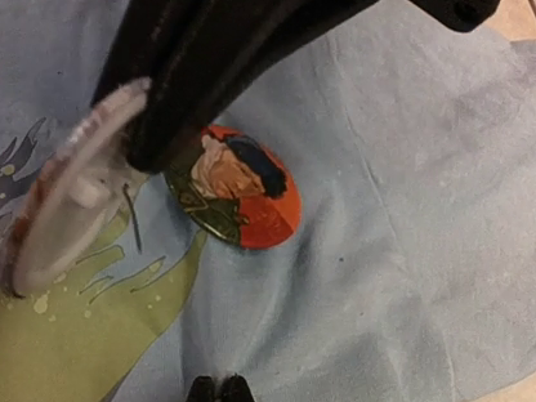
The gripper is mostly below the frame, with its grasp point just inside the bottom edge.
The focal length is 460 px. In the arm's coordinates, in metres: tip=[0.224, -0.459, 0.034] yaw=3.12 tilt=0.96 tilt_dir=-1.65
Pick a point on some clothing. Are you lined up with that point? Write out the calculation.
Clothing: at (452, 160)
Where the gripper would land if lowered straight down: (212, 394)
Offset right in the image ~ 0.088 m
Offset up in the image ~ 0.072 m
Image right, in the arm's axes = (cos(yaw), sin(yaw)) = (cos(3.12), sin(3.12)) = (-1.000, 0.022)
Image up, in the arm's axes = (-sin(yaw), cos(yaw)) = (-0.022, -1.000)
Move = offset right * image right + offset up * image up = 0.088 * (-1.000, 0.022) + 0.072 * (-0.022, -1.000) = (-0.090, -0.070) m
Target = tip + move = (0.224, -0.459) + (-0.090, -0.070) = (0.134, -0.529) m
Length of the move = sqrt((-0.090)**2 + (-0.070)**2) = 0.114 m
Lined up (within 0.02 m)? 0.114 >= 0.02, so no
